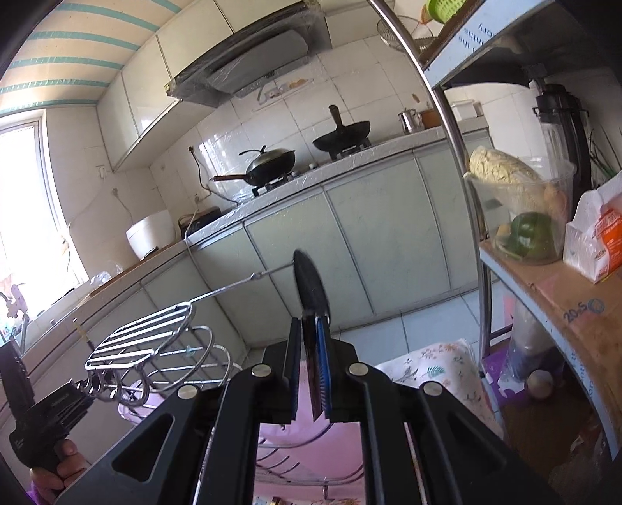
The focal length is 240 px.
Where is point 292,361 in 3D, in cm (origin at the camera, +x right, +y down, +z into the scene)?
(-0.7, 4.1, 8.4)

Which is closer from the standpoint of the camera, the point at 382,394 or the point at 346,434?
the point at 382,394

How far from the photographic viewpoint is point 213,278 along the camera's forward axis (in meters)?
1.170

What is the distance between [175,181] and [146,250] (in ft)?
2.412

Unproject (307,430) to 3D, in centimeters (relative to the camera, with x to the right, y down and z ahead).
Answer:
(-0.2, 9.6, 10.4)

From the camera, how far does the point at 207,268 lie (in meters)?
1.155

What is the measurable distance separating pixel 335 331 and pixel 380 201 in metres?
0.676

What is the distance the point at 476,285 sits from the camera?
94.7 cm

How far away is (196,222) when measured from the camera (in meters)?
1.231

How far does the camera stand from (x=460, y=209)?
840 millimetres

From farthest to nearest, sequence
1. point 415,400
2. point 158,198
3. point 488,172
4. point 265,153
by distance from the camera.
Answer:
point 158,198 → point 265,153 → point 488,172 → point 415,400

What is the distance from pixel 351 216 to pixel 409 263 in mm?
320

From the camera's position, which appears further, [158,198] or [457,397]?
[158,198]

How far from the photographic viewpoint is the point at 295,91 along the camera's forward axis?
4.121ft

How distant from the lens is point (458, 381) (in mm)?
210

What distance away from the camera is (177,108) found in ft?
3.536

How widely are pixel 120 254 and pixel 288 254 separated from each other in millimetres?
1117

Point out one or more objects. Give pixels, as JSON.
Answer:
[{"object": "metal shelf", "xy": [545, 280]}, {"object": "black utensil", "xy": [310, 286]}]
